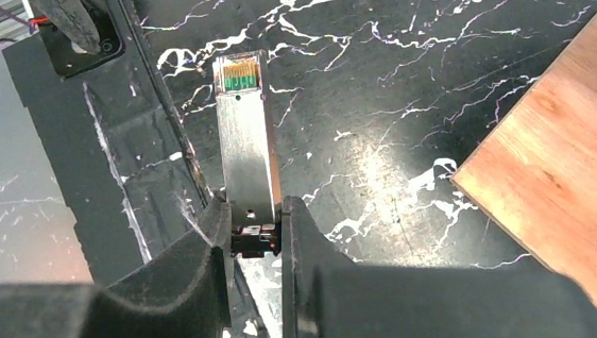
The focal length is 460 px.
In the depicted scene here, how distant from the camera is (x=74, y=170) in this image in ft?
1.394

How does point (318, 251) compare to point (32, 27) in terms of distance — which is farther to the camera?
point (32, 27)

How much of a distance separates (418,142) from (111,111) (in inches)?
11.38

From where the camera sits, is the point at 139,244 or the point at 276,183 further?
the point at 139,244

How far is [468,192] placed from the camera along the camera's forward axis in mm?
408

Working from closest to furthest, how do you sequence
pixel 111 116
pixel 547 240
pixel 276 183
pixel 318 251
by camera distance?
1. pixel 318 251
2. pixel 276 183
3. pixel 547 240
4. pixel 111 116

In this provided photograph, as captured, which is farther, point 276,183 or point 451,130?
point 451,130

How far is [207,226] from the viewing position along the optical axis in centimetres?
11.1

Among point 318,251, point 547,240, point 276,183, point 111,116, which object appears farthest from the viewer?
point 111,116

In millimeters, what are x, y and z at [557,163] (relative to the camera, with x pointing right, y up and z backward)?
(226, 5, -407)

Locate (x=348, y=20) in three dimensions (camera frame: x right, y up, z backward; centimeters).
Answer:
(4.8, 14.1, -43.3)

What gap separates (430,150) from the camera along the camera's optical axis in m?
0.422

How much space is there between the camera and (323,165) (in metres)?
0.422

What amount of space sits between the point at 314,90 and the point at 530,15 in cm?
21.6

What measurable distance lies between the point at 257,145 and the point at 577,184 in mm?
380

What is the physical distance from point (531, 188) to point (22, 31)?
499 millimetres

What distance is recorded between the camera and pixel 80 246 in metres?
0.419

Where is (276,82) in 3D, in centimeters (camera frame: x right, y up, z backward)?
(-2.1, 8.1, -42.9)

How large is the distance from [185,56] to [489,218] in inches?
12.46

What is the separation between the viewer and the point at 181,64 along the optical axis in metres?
0.432

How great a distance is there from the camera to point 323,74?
16.90 inches

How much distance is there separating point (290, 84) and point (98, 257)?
0.238m

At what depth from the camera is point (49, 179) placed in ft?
1.393
